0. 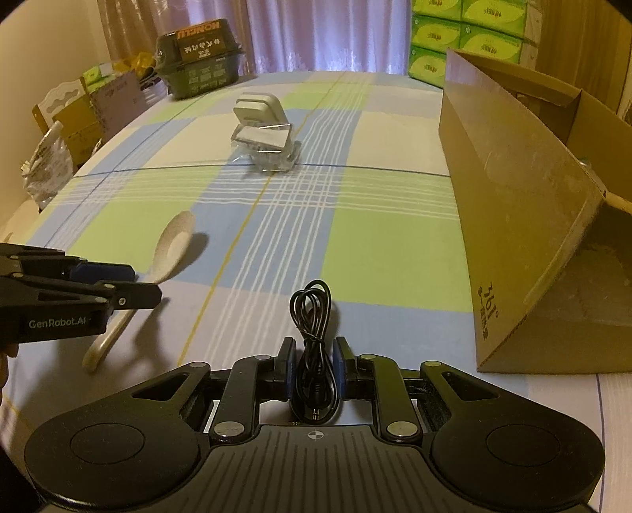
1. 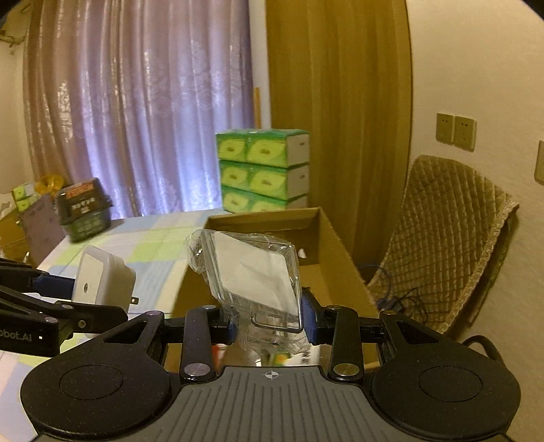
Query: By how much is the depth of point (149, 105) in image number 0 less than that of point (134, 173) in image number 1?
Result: 335mm
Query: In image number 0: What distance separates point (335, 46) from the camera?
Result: about 1124mm
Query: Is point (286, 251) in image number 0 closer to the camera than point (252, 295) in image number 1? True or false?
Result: false
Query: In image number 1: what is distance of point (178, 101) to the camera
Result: about 1319mm
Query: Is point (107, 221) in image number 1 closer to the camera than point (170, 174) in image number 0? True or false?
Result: false
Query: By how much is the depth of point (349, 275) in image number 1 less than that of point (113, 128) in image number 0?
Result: 579mm
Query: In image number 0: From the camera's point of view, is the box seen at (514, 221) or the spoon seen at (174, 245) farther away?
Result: the spoon
